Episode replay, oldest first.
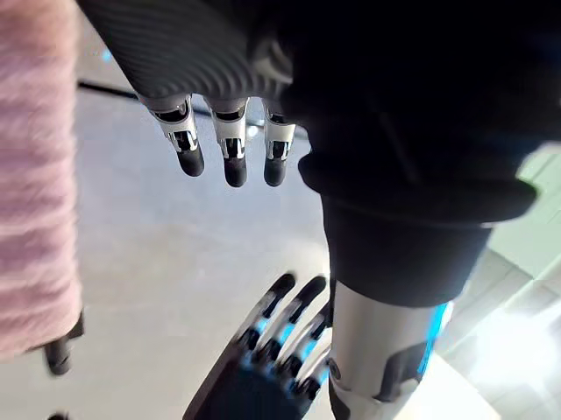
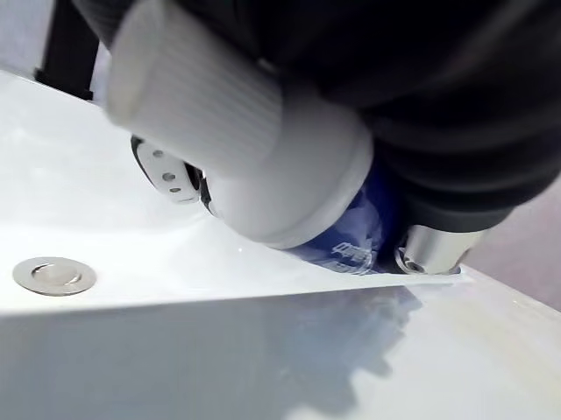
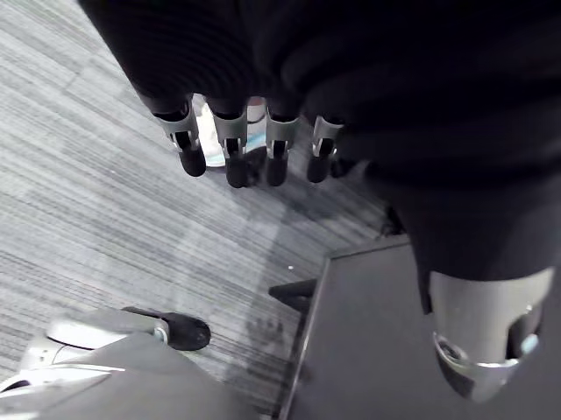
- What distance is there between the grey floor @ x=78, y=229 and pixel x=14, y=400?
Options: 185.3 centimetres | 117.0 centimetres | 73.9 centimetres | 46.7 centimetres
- 46.7 centimetres
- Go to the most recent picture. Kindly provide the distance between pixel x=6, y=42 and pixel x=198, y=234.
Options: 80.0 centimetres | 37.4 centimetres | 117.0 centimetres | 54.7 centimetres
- 54.7 centimetres
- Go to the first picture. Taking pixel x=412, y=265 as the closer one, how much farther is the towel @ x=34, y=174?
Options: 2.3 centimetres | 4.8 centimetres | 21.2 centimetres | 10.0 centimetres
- 4.8 centimetres
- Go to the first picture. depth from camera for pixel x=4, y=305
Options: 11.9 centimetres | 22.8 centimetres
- 11.9 centimetres
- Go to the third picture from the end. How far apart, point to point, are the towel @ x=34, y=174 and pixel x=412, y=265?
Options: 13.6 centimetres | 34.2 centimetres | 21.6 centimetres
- 13.6 centimetres
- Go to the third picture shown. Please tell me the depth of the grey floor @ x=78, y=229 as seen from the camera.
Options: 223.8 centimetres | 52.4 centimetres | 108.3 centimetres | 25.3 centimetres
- 52.4 centimetres
